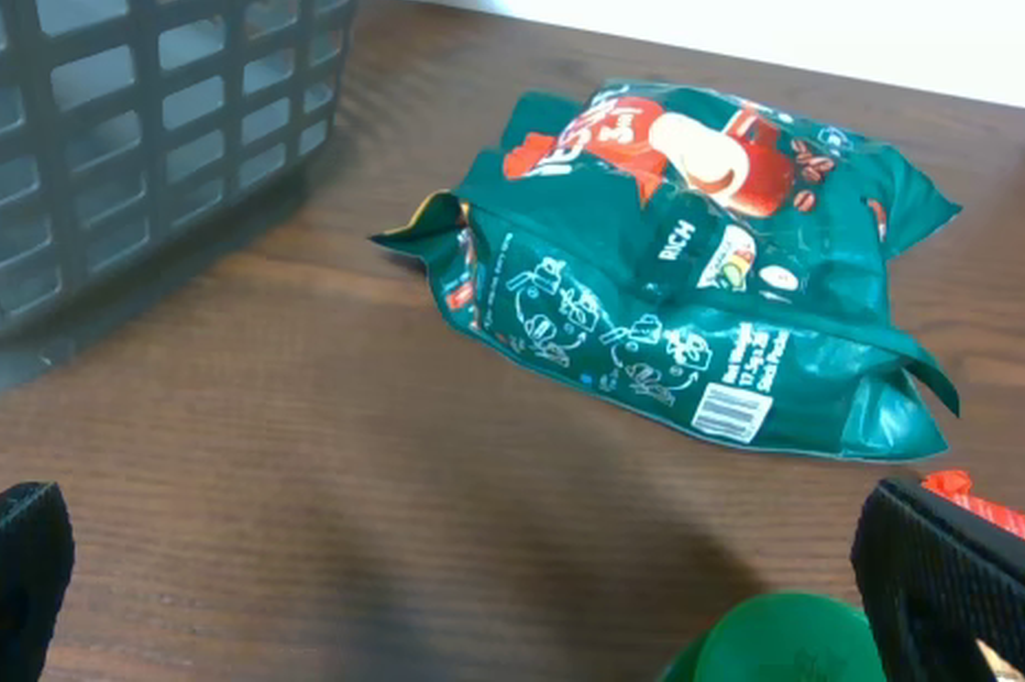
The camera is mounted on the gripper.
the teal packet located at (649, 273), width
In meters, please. 0.228
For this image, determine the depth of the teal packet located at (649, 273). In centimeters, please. 27.7
